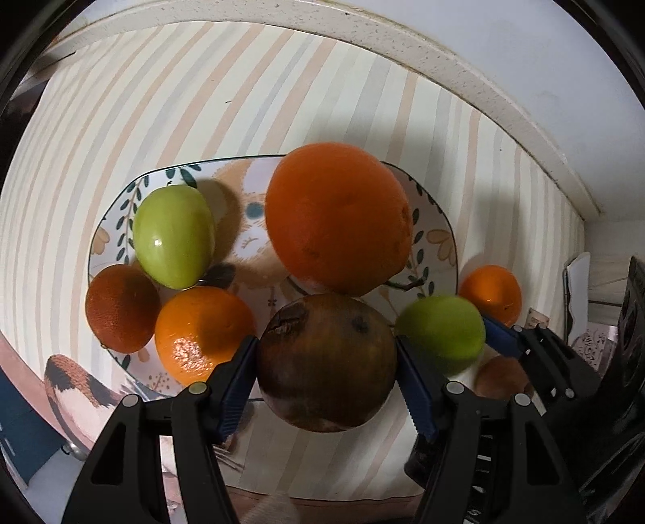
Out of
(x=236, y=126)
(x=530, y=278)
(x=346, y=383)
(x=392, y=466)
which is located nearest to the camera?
(x=346, y=383)

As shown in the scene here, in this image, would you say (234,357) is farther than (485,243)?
No

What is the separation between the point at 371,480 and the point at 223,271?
25.5 centimetres

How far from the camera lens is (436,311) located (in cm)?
12.3

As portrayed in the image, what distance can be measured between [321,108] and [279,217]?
0.13 m

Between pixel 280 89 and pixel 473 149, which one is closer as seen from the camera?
pixel 280 89

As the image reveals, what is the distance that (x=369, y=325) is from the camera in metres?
0.10

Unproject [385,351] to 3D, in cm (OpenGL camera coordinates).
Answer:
(2.4, -3.1, -9.2)

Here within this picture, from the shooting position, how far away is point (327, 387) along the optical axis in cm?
8.1

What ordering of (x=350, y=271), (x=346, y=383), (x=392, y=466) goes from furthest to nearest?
(x=392, y=466)
(x=350, y=271)
(x=346, y=383)

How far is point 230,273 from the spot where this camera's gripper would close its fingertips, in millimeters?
77

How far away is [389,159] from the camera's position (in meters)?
0.18

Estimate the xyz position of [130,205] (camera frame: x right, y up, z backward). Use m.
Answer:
(-0.135, 0.047, -0.128)

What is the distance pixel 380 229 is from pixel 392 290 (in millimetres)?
87

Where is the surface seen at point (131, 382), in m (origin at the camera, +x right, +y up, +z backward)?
(-0.168, -0.095, -0.150)

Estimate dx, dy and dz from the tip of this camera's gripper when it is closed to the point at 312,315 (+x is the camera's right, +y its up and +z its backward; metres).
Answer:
(-0.004, 0.019, 0.037)

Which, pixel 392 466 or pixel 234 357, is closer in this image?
pixel 234 357

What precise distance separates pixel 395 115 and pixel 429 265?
0.451 feet

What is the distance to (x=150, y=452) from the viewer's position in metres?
0.05

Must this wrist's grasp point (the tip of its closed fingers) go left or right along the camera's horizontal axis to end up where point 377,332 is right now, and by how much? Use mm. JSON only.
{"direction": "right", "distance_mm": 22}

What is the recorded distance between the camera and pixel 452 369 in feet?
0.38

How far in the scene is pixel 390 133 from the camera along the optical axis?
183mm

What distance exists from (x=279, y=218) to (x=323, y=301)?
0.134 feet

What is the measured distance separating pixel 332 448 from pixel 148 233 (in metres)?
0.22

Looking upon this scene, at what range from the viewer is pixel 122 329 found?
0.335 feet

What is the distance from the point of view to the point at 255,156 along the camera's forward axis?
0.14 metres

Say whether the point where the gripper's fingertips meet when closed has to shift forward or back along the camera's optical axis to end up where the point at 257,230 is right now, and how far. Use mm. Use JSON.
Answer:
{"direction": "forward", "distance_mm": 29}
